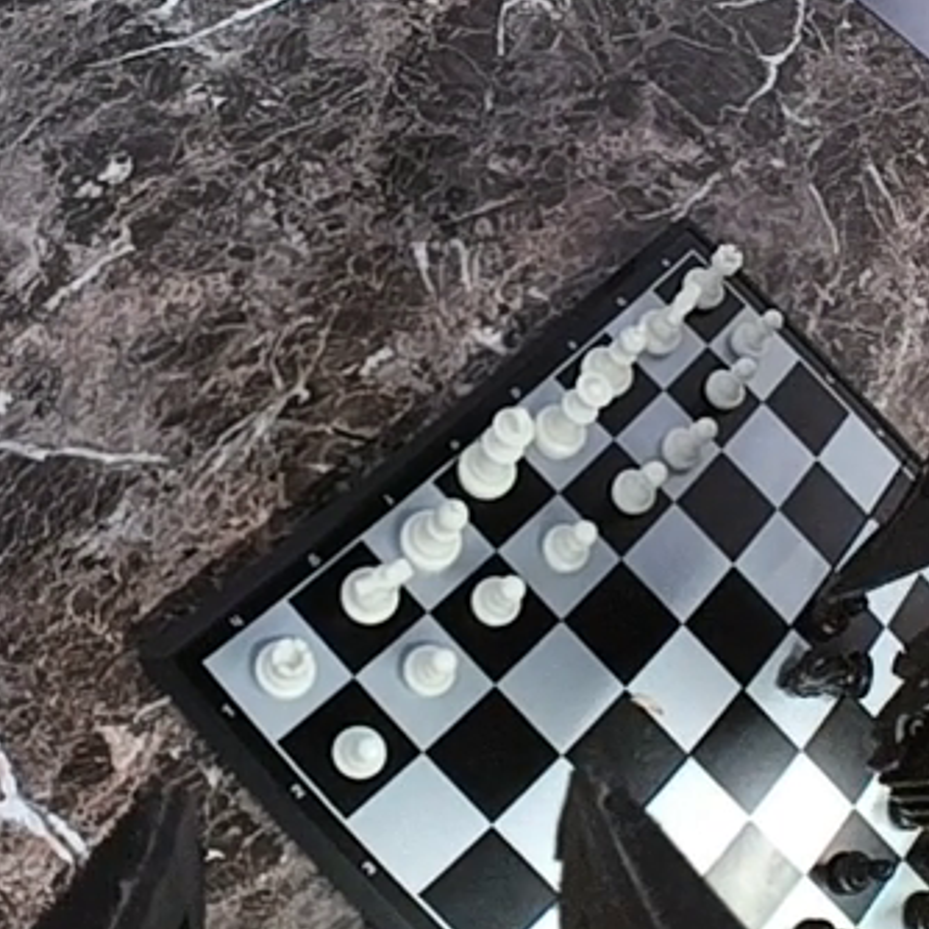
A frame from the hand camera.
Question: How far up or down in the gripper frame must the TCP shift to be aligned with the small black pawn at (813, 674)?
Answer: Down by 0.142 m

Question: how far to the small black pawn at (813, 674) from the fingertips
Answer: Around 0.260 m

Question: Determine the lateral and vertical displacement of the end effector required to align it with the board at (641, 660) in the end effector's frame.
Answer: Right by 0.089 m, down by 0.133 m

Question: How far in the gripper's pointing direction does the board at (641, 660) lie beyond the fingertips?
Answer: Around 0.161 m

